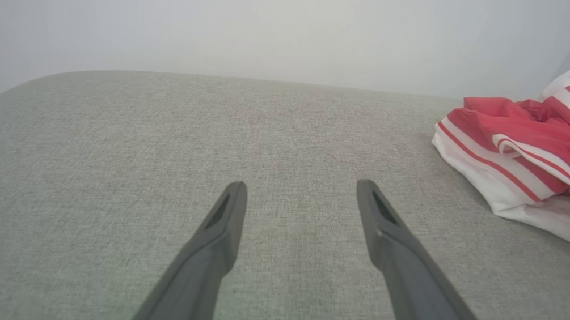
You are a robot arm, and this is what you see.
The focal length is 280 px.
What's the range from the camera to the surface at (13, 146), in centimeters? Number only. 25.1
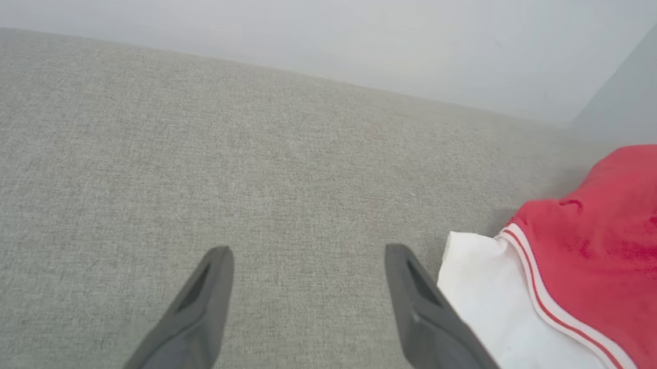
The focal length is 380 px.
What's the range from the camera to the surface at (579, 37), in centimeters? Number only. 65.5
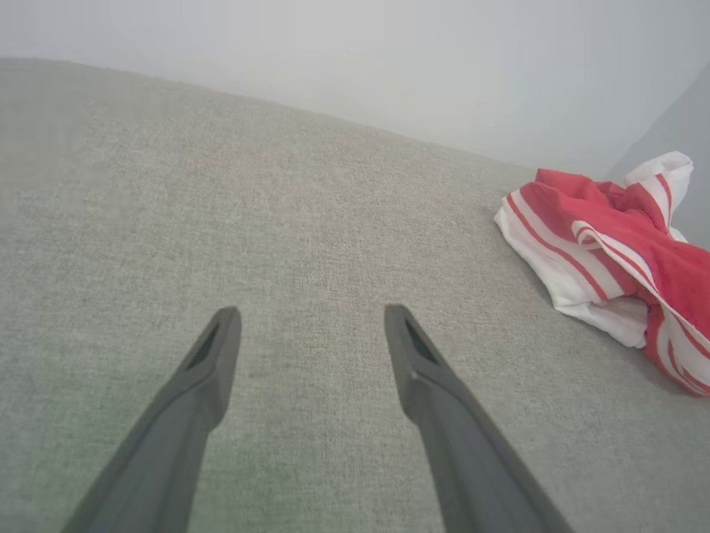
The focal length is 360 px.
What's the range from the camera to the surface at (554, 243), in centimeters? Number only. 26.9
